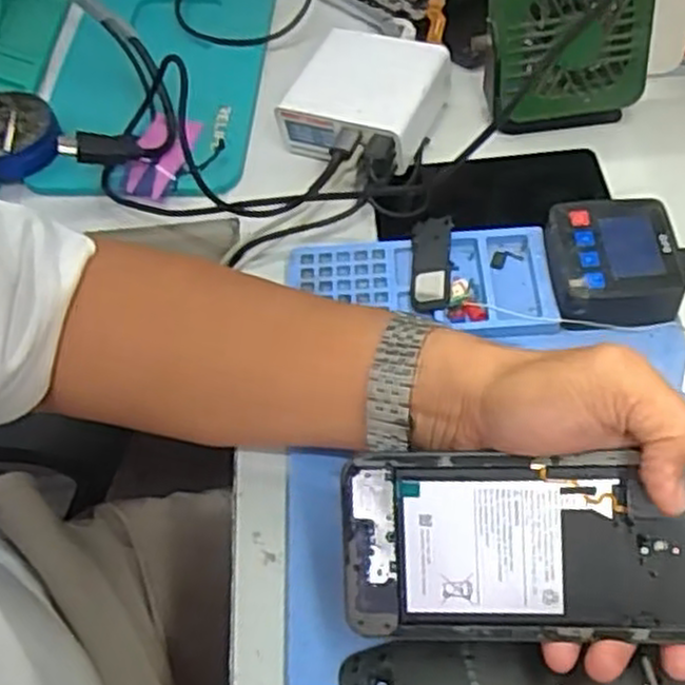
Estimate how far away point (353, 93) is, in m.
0.51
